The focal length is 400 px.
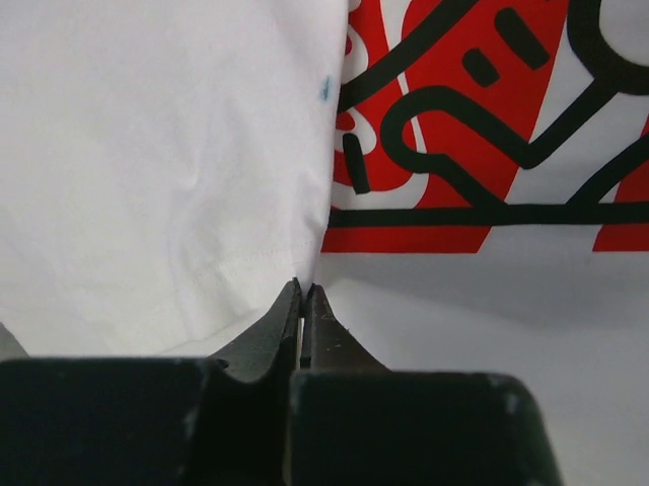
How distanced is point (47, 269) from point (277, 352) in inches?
8.27

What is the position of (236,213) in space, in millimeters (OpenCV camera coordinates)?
(-36, -13, 165)

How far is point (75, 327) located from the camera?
9.52 inches

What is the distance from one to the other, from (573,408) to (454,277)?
2.83 inches

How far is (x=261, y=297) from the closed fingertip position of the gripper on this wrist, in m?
0.03

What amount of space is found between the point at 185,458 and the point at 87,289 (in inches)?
8.92

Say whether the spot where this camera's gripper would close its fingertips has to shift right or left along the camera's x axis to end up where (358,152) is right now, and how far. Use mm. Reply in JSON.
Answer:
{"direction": "right", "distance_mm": 18}

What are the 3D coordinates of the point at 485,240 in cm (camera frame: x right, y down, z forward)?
(5.7, -0.2, 13.8)

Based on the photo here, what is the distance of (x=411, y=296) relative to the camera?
0.516 ft

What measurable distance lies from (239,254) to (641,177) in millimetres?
143

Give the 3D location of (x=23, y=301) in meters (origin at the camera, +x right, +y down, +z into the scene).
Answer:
(-0.191, 0.036, 0.250)

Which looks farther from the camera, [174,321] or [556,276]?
[174,321]

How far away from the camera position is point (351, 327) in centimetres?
17.2

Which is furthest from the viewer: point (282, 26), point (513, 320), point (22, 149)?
point (22, 149)

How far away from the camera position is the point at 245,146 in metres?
0.15

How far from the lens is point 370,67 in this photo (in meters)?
0.13

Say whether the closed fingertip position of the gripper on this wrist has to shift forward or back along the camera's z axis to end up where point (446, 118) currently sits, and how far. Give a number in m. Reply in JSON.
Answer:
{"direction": "back", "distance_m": 0.023}

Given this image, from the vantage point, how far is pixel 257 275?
171 millimetres

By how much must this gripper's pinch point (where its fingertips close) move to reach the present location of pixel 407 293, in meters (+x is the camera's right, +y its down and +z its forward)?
(0.039, 0.001, 0.008)

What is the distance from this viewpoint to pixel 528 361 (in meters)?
0.15

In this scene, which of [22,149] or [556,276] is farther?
[22,149]

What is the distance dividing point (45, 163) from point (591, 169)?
0.761 ft

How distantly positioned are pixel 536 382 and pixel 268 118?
144 millimetres

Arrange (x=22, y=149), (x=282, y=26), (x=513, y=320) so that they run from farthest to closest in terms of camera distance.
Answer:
1. (x=22, y=149)
2. (x=513, y=320)
3. (x=282, y=26)

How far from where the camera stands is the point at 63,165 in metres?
0.19

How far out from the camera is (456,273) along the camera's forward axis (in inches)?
5.79
